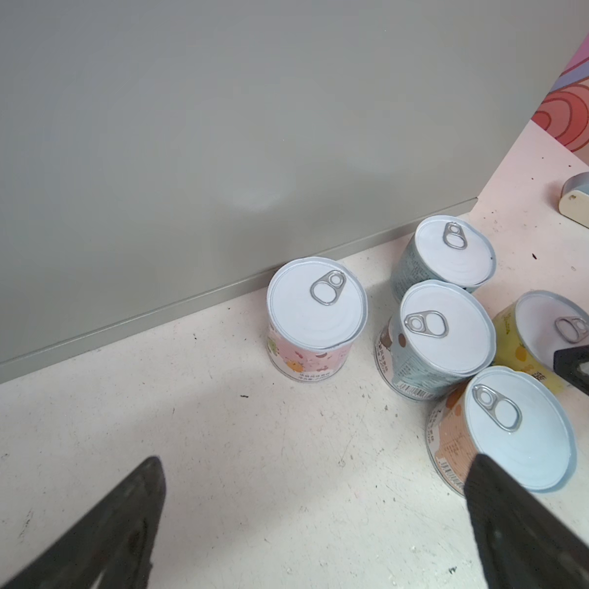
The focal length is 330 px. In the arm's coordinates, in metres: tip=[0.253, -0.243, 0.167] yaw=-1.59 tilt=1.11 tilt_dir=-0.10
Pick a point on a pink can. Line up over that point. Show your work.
Pink can: pixel (316, 297)
Spot straight below the gripper: (271, 521)
Offset right in the image ~ 0.020 m
Offset up in the image ~ 0.125 m
Image right, in the arm's axes = (cos(yaw), sin(yaw)) = (cos(-1.59), sin(-1.59)) = (-0.019, -1.000)
Image up, in the arm's axes = (-sin(yaw), cos(yaw)) = (1.000, -0.019)
Move = offset right * image right + offset up * image up = 0.020 * (-0.019, -1.000) + 0.125 * (1.000, -0.019) = (0.125, -0.022) m
New position = tip + move = (0.253, -0.243) + (0.125, -0.022) = (0.378, -0.265) m
Distance to move = sqrt(0.125**2 + (-0.022)**2) = 0.127 m
Lined up already (within 0.02 m)? 0.127 >= 0.02, so no
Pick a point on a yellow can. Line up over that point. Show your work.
Yellow can: pixel (542, 324)
Spot straight below the gripper: (271, 521)
Offset right in the image ~ 0.203 m
Offset up in the image ~ 0.121 m
Image right, in the arm's axes = (cos(yaw), sin(yaw)) = (cos(-1.59), sin(-1.59)) = (-0.019, -1.000)
Image up, in the arm's axes = (-sin(yaw), cos(yaw)) = (1.000, -0.019)
Move = offset right * image right + offset up * image up = 0.203 * (-0.019, -1.000) + 0.121 * (1.000, -0.019) = (0.117, -0.205) m
New position = tip + move = (0.253, -0.243) + (0.117, -0.205) = (0.370, -0.448) m
Distance to move = sqrt(0.117**2 + (-0.205)**2) = 0.236 m
Lined up already (within 0.02 m)? 0.236 >= 0.02, so no
